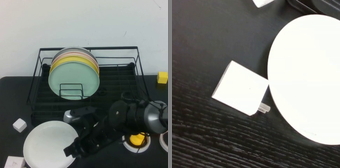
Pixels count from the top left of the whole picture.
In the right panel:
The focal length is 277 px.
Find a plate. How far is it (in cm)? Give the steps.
Pixel: (324, 78)
Endpoints: (324, 15), (324, 143)
Apparent size = 143 − 15 = 128 px
Actual size ≈ 19.2 cm
Depth = focal length × actual size / apparent size = 277 × 19.2 / 128 = 41.5 cm
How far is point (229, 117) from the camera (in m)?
0.35
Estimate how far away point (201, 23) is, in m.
0.36
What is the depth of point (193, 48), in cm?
35.0
